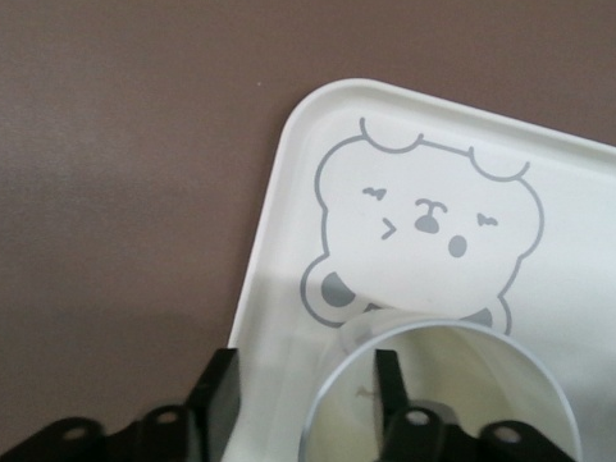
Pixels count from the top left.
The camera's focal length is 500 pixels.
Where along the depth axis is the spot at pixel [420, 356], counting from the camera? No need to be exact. Roughly 8 in.
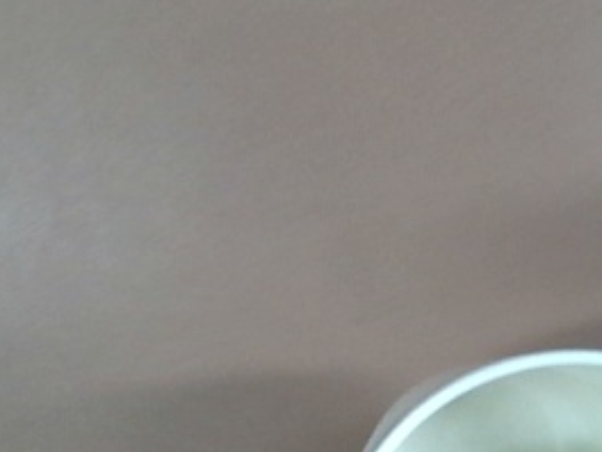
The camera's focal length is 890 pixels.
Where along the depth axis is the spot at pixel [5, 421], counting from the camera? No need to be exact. Roughly 11 in.
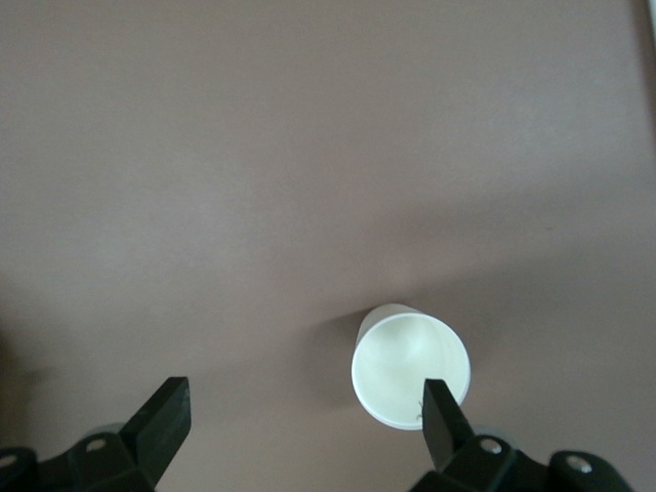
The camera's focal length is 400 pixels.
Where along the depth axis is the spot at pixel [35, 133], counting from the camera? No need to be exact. Roughly 13 in.
